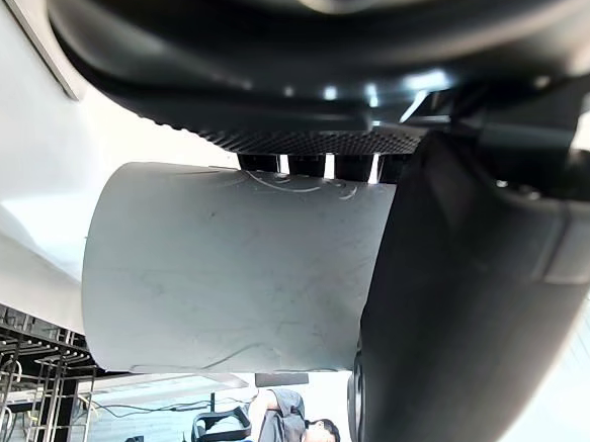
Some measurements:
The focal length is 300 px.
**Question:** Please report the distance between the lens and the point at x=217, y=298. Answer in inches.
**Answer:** Roughly 3.3 in from the viewpoint.

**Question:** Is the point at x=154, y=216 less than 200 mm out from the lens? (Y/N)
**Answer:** Y

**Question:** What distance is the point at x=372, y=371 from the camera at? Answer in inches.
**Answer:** Looks like 2.5 in.

